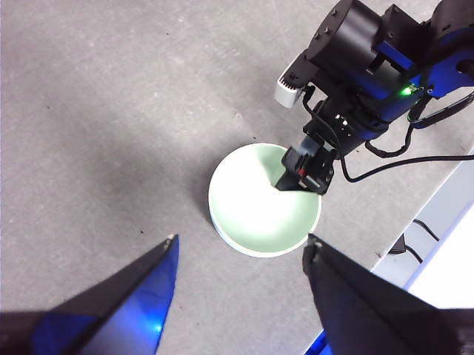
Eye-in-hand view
### From the fingertips, how far forward (along the gripper axis) is the green bowl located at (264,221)? Use cm. No need to be exact.
29 centimeters

### What's the lateral misalignment of the green bowl relative to the jaws? Use cm. No need to be exact.
3 centimeters to the right

